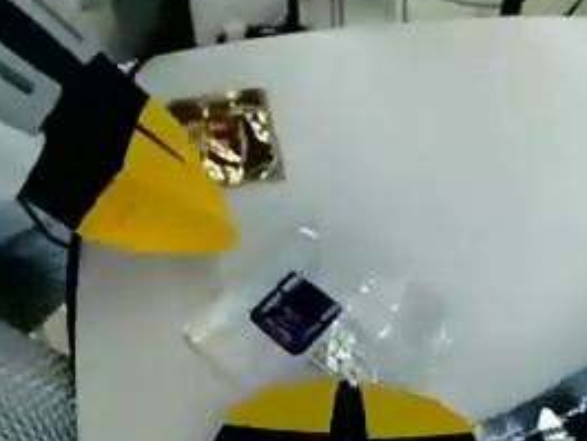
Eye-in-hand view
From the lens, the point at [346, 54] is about 9.8 in away.
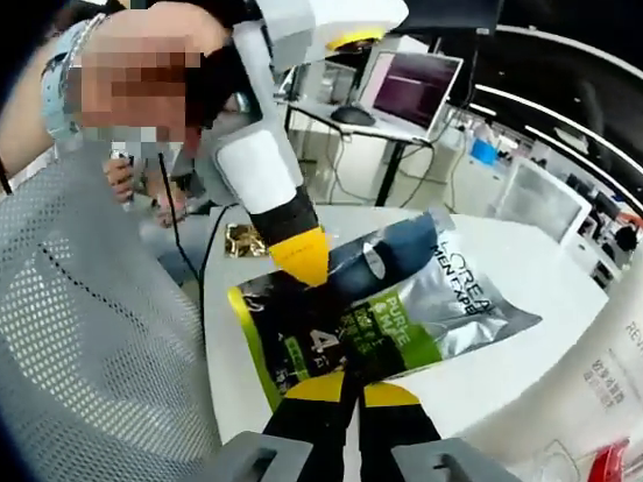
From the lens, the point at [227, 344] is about 6.8 in away.
